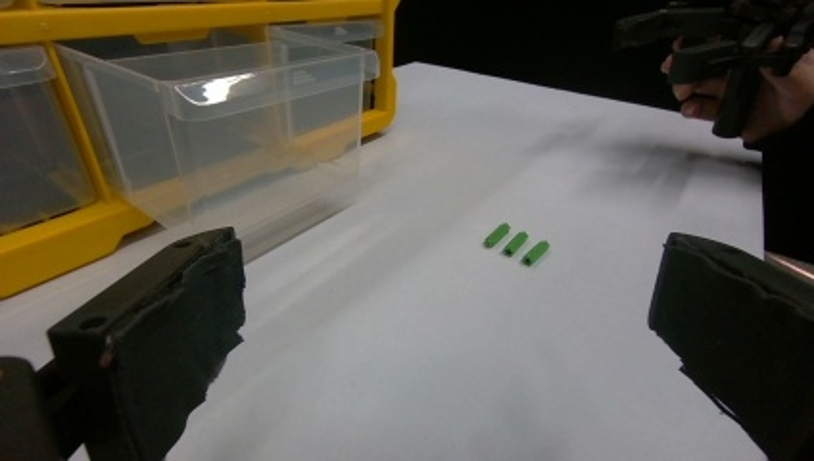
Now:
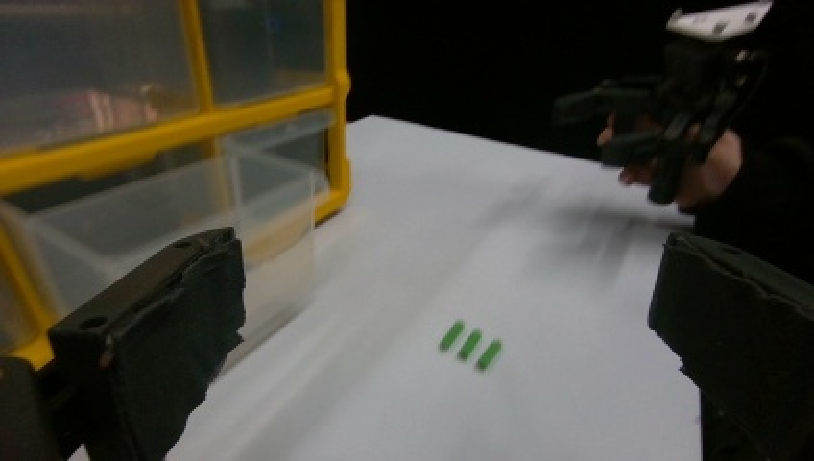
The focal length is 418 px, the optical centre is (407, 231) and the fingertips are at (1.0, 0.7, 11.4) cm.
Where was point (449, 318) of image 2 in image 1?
[494, 222]
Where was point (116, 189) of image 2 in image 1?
[171, 51]
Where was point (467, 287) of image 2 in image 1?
[513, 199]
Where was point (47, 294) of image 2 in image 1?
[106, 140]
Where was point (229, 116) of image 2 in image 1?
[281, 5]
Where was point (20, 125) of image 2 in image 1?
out of view
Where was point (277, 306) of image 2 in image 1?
[321, 203]
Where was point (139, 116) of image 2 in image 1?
out of view
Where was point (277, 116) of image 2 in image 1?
[326, 17]
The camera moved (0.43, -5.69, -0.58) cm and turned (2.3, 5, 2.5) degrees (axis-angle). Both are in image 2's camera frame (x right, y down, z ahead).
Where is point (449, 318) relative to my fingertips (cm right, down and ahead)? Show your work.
Match in image 1: (494, 222)
Lens distortion: small
Corrected for the turn = (494, 222) rotated by (-2.3, -5, -2.5) degrees = (456, 236)
Disparity in y = 236 - 318 = -82 px
Pixels from centre = 236 - 231 = 5 px
Depth = (focal length * move down - pixels from centre * move ahead) / disparity = (418 * (-5.69) - 5 * (-0.58)) / (-82) = (-2378.42 - (-2.9)) / (-82) = -2375.52 / (-82) = 29.0 cm
Right of the camera = (x - centre x) * depth / focal length = (449 - 407) * 29.0 / 418 = 2.9 cm
Down from the camera = (y - centre y) * depth / focal length = (318 - 231) * 29.0 / 418 = 6.0 cm
From the fingertips = (right, down, depth) - fingertips = (2.9, 6.0, 29.0) - (1.0, 0.7, 11.4) = (1.9, 5.3, 17.6) cm
Between the fingers? no
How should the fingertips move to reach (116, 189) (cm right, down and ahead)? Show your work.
Match in image 1: (171, 51)
Lens distortion: small
Corrected for the turn = (171, 51) rotated by (-2.3, -5, -2.5) degrees = (117, 73)
Disparity in y = 73 - 189 = -116 px
Pixels from centre = 73 - 231 = -158 px
Depth = (focal length * move down - pixels from centre * move ahead) / disparity = (418 * (-5.69) - (-158) * (-0.58)) / (-116) = (-2378.42 - 91.64) / (-116) = -2470.06 / (-116) = 21.3 cm
Right of the camera: about -15.0 cm
Down from the camera: about -2.2 cm
From the fingertips = (right, down, depth) - fingertips = (-15.0, -2.2, 21.3) - (1.0, 0.7, 11.4) = (-16.0, -2.9, 9.9) cm
Between the fingers? no
